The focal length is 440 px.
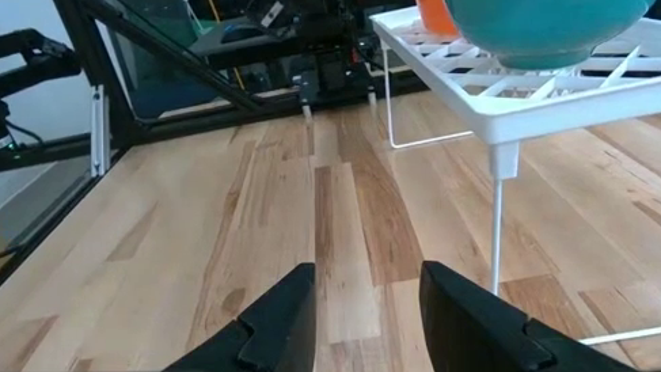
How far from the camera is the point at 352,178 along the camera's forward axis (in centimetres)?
49.5

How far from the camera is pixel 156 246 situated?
1.454 ft

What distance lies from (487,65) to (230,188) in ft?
1.160

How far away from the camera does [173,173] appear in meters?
0.616

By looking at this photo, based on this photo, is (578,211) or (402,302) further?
(578,211)

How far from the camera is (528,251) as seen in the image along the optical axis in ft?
1.098

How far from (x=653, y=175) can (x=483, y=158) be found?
0.504ft

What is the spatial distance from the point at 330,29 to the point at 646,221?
484 millimetres

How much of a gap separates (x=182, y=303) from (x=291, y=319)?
12.28 inches

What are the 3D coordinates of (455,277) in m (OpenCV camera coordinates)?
(0.027, 0.020, 0.093)

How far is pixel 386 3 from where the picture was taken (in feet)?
3.862

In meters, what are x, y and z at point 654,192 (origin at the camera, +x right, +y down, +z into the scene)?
(0.277, 0.005, 0.372)

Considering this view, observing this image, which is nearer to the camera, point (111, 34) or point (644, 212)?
point (644, 212)

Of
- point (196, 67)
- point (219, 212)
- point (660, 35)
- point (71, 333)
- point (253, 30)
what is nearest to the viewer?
point (660, 35)

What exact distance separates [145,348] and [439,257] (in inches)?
9.17

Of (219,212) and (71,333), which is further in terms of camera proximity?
(219,212)

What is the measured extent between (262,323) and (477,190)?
1.268 ft

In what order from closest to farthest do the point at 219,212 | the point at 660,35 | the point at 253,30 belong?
the point at 660,35, the point at 219,212, the point at 253,30

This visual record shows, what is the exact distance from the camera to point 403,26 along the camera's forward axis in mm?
441

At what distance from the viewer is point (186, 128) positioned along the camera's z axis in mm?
757

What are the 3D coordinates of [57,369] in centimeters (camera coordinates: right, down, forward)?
(-19.9, 13.4, 31.2)

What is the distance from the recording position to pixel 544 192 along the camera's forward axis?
0.403m

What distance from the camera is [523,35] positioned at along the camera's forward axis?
214mm
